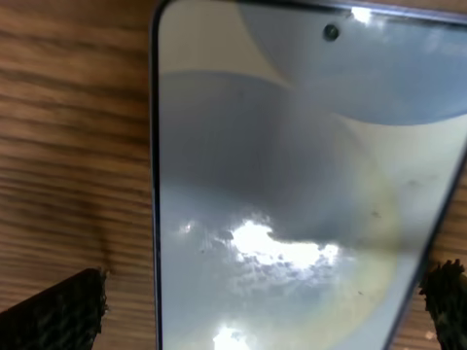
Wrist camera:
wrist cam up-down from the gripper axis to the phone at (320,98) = 2 inches up
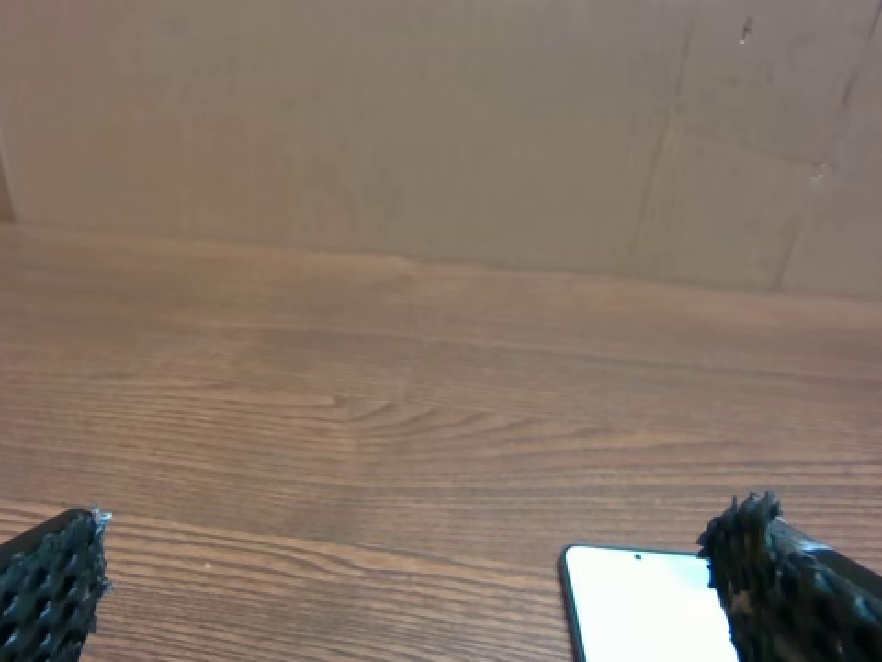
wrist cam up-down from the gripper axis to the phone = 6 inches down
